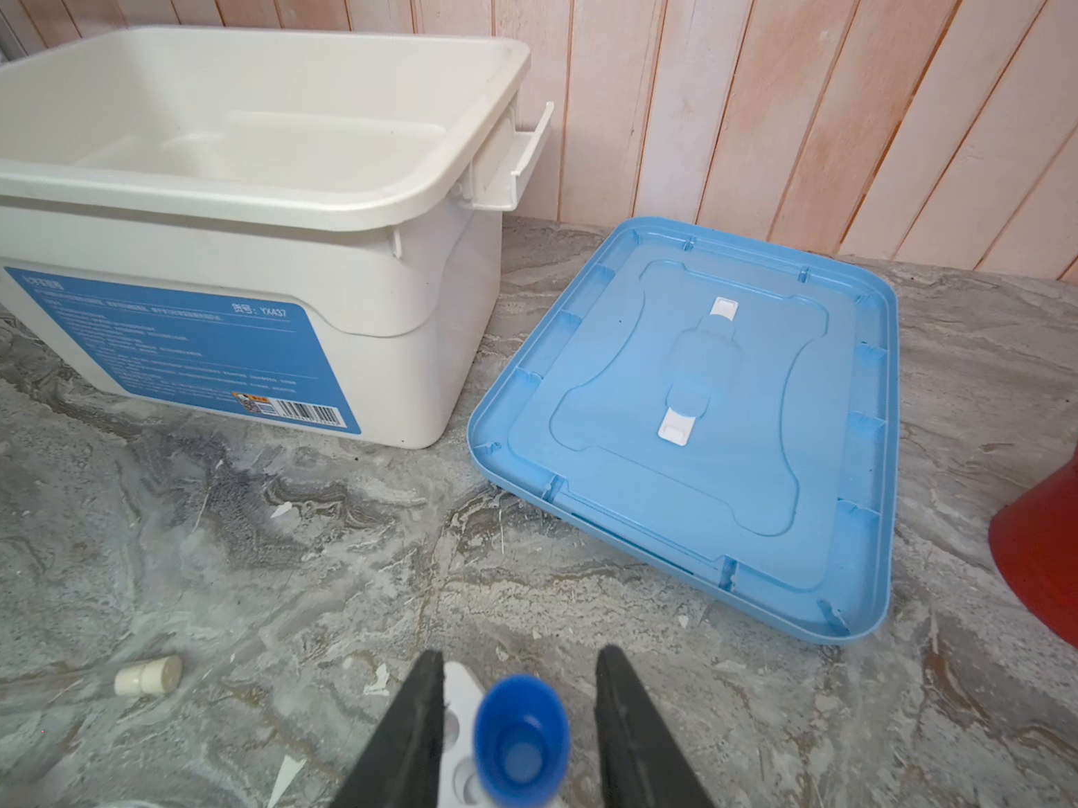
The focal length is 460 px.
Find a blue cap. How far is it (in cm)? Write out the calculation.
Location: (521, 728)
Opposite edges: (474, 743), (569, 743)
Size in pixels = 569 - 474 = 95 px
Actual size ~ 1.5 cm
Distance = focal length * actual size / size in pixels = 460 * 1.5 / 95 = 7.3 cm
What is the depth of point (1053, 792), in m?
0.20
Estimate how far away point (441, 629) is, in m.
0.24
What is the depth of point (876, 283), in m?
0.40
